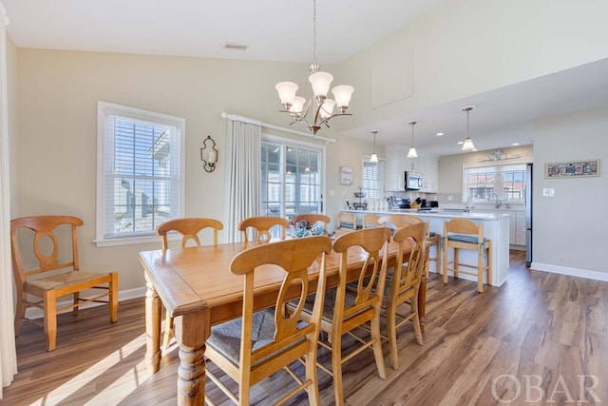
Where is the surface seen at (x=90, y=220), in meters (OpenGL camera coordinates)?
(-2.17, -0.17, -2.62)

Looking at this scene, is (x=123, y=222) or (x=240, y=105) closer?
(x=123, y=222)

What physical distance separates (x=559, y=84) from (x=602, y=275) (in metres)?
2.83

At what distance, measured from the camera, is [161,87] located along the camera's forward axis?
9.86 ft

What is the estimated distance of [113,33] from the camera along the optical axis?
2451mm

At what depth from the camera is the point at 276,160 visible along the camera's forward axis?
4.17 m

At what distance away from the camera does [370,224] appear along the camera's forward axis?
13.1ft

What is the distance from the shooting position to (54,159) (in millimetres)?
2451

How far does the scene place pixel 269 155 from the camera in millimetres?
4074

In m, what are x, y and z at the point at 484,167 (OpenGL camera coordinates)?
(4.67, 0.91, -6.66)

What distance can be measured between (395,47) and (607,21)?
212cm

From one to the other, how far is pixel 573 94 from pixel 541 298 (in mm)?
2443

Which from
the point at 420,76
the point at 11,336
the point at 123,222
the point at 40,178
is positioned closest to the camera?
the point at 11,336

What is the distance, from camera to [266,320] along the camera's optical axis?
150 centimetres

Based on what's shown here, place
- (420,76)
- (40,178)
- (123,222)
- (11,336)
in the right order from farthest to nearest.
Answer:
1. (420,76)
2. (123,222)
3. (40,178)
4. (11,336)

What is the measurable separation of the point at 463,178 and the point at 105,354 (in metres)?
7.88

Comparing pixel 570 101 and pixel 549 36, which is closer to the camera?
pixel 549 36

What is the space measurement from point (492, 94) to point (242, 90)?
10.4 feet

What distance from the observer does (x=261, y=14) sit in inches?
108

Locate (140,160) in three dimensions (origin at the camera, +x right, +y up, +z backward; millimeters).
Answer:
(-1842, 481, -2904)

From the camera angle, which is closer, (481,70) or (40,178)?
(40,178)

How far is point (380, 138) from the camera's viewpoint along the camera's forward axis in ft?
17.2

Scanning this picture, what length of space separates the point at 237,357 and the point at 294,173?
348 cm
